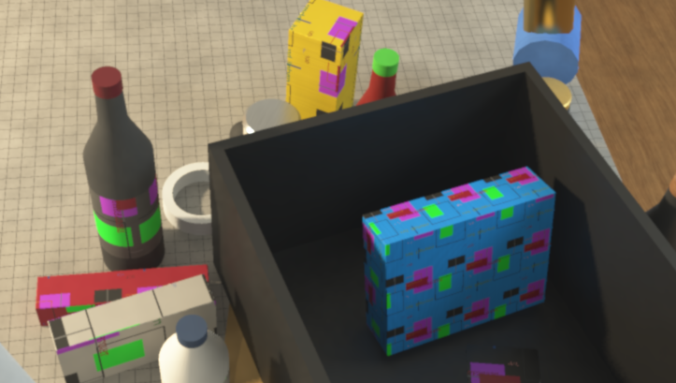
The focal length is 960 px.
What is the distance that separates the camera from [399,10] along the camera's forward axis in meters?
1.53

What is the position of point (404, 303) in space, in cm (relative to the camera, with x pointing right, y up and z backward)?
(7.4, -12.5, -107.5)

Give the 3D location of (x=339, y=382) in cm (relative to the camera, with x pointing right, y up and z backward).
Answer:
(0.2, -21.8, -110.2)

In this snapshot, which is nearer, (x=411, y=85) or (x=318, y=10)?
(x=318, y=10)

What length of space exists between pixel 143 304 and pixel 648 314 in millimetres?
545

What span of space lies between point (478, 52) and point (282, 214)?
1.613 ft

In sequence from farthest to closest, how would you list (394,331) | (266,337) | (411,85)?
(411,85), (394,331), (266,337)

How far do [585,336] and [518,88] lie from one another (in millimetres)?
310

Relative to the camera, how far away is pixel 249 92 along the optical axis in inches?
54.77

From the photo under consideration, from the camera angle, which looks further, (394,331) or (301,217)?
(301,217)

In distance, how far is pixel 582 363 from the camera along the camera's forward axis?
1140mm

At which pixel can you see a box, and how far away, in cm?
[456,258], 107.0 cm

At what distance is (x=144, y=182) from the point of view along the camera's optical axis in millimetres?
1059

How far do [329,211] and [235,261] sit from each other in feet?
0.57

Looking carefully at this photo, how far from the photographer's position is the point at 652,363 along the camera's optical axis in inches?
41.31

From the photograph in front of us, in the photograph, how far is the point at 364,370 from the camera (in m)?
1.11

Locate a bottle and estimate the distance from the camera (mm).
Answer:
[122, 181], 1037 mm

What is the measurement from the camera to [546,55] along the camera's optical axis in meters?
1.25

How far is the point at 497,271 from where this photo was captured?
1109 mm
